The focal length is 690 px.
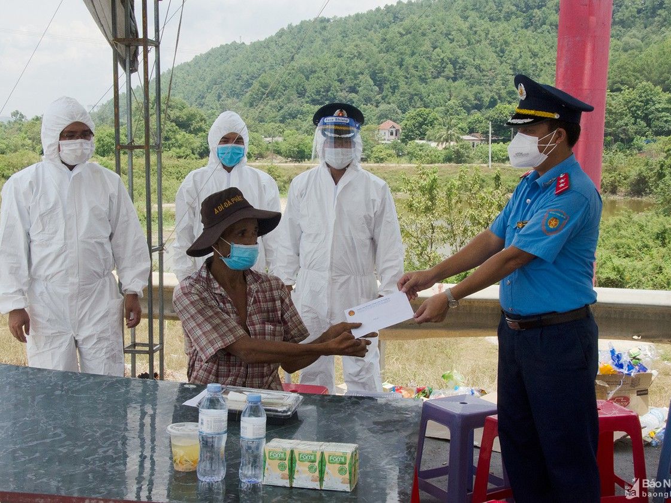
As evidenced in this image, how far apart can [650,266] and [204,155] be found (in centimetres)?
1098

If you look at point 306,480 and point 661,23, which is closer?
point 306,480

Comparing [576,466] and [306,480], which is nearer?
[306,480]

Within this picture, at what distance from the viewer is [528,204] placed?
2683 mm

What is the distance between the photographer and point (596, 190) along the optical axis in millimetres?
2624

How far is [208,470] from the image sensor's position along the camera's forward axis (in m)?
1.87

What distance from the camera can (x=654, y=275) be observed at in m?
16.6

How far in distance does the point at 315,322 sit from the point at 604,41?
3285mm

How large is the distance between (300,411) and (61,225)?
1.98 meters

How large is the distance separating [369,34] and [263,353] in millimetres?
18179

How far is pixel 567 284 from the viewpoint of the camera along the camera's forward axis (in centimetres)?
253

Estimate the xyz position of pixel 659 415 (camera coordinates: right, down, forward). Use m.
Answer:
(2.09, 1.05, 4.51)

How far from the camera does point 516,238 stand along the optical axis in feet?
8.41

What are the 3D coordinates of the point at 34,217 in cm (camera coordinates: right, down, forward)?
(-160, -18, 367)

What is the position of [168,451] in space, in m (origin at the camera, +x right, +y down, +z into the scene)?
(-0.49, 0.59, 2.05)

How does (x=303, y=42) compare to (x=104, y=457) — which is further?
(x=303, y=42)

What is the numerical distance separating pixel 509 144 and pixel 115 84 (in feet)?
8.47

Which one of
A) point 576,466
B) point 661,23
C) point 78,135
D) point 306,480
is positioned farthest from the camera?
point 661,23

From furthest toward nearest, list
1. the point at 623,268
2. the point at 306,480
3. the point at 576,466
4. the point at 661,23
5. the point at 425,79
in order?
1. the point at 661,23
2. the point at 425,79
3. the point at 623,268
4. the point at 576,466
5. the point at 306,480

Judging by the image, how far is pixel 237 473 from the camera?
1899 mm

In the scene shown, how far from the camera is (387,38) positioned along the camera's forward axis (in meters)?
19.6

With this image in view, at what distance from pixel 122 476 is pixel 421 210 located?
9.75 meters

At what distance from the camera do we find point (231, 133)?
474cm
